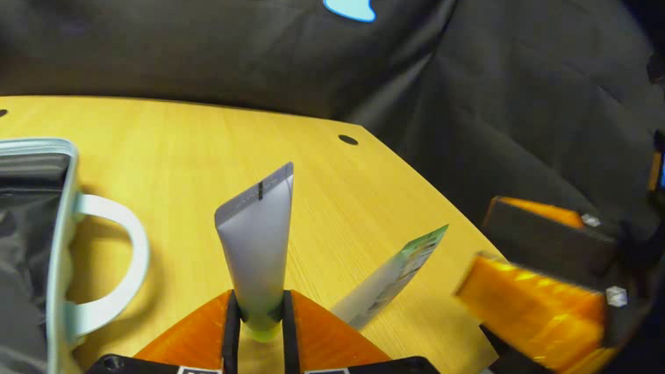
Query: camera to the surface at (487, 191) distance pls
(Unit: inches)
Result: Around 34.6 in.
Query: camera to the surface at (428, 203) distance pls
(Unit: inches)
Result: Around 21.2 in.
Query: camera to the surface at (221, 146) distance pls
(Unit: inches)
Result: Around 17.3 in.
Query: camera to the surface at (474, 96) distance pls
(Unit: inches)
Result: Around 32.5 in.
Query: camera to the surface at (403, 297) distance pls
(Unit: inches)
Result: Around 11.6 in.
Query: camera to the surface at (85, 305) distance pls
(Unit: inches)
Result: Around 4.5 in.
